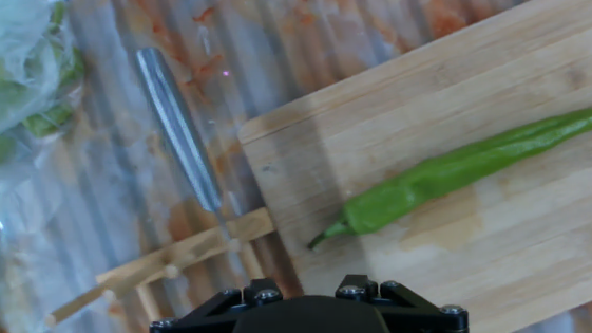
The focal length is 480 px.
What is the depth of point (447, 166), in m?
0.353
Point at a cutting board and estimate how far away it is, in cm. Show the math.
Location: (526, 245)
Edge pixels: (429, 44), (543, 319)
Span in the image = sqrt((543 - 429)^2 + (319 - 44)^2) = 298 px
Real span ≈ 23.7 cm
Depth = focal length * real span / span in the image = 480 * 23.7 / 298 = 38.2 cm
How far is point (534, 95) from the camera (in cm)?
38.0
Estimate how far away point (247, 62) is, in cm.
41.1
